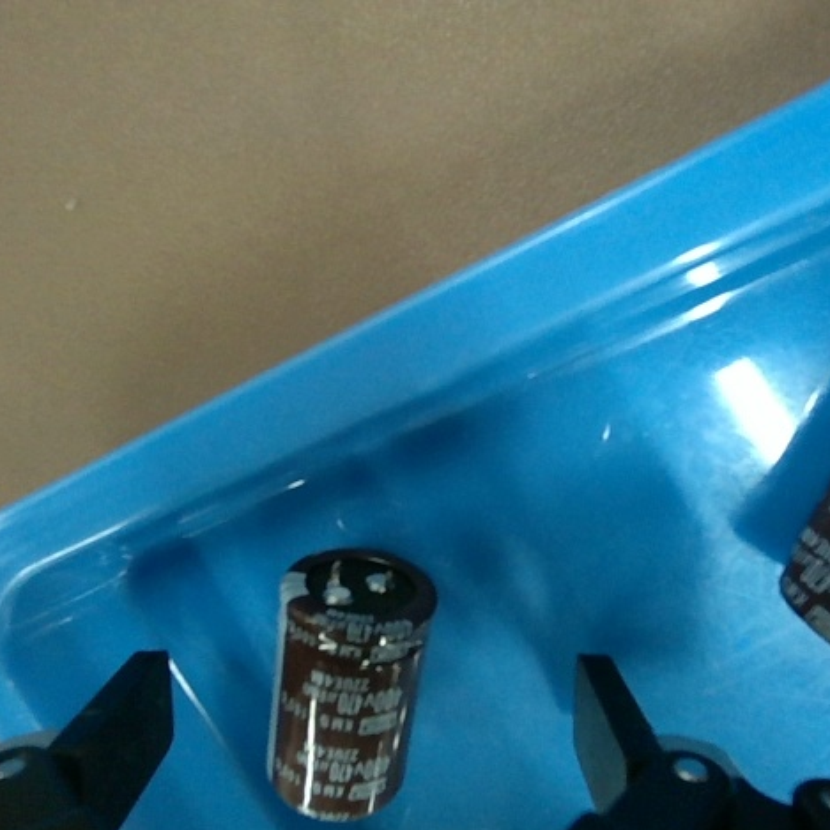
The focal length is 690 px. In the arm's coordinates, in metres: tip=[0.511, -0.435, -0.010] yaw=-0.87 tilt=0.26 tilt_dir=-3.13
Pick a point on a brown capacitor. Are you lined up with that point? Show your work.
Brown capacitor: at (353, 683)
Where the gripper would land: (373, 691)
Offset right in the image: about 0.005 m (as if seen from straight overhead; perspective puts the point's pixel left of the landing spot)
Offset up in the image: about 0.029 m
Image right, in the arm's axes = (cos(yaw), sin(yaw)) = (cos(-0.87), sin(-0.87)) = (0.645, -0.764)
Image up, in the arm's axes = (-sin(yaw), cos(yaw)) = (0.764, 0.645)
Move = offset right * image right + offset up * image up = 0.005 * (0.645, -0.764) + 0.029 * (0.764, 0.645) = (0.025, 0.015) m
Goal = tip + move = (0.511, -0.435) + (0.025, 0.015) = (0.536, -0.420) m
Distance to move = sqrt(0.025^2 + 0.015^2) = 0.029 m
Lined up (within 0.02 m)? 0.029 >= 0.02, so no
